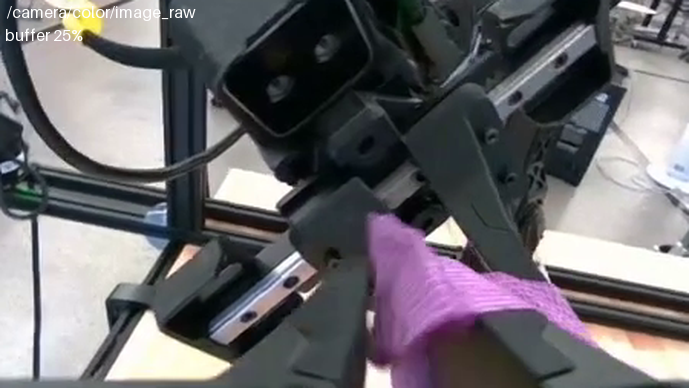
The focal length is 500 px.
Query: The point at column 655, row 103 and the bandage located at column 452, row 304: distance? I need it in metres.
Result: 4.803 meters
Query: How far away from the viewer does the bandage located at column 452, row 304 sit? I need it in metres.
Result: 0.084 meters
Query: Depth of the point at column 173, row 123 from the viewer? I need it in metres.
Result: 0.509 meters
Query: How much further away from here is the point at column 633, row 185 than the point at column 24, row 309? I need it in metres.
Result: 1.357 meters
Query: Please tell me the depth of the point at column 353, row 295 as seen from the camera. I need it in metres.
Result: 0.084 meters
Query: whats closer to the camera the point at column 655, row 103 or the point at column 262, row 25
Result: The point at column 262, row 25
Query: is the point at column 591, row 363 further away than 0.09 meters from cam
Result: No
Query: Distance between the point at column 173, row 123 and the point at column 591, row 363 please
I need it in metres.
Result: 0.502 meters
